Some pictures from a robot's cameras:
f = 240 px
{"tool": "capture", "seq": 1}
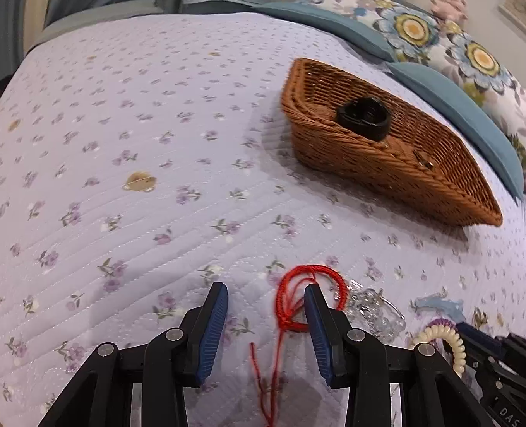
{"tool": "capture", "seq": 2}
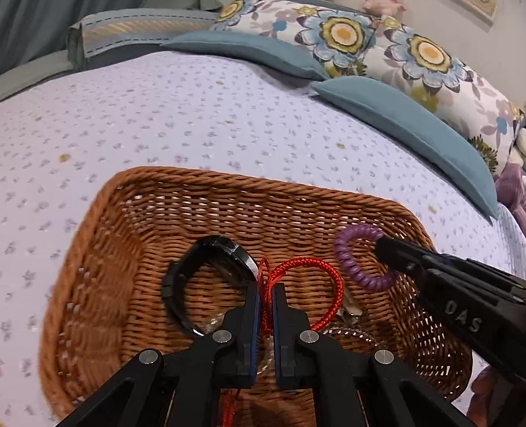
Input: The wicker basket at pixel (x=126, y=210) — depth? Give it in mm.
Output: 164 mm
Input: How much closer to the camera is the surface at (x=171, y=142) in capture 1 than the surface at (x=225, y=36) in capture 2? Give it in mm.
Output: 474 mm
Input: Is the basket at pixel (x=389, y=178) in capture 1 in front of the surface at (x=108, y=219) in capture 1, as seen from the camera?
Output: No
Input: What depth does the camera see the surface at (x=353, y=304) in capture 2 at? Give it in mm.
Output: 175 mm
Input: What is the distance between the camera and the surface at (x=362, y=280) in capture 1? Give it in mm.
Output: 149 mm
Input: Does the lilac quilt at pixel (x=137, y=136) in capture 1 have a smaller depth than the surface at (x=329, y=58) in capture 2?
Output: Yes
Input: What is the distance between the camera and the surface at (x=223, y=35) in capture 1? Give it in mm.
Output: 451 mm
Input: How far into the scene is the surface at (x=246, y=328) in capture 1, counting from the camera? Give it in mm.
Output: 110 mm
